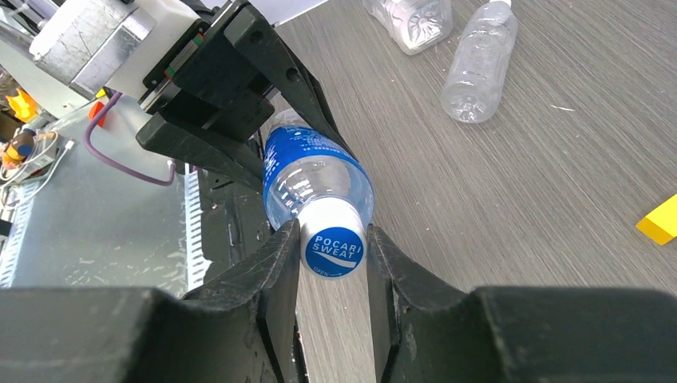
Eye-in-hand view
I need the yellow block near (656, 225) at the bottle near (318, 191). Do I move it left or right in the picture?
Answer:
left
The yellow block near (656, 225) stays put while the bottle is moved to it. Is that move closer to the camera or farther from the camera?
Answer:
farther
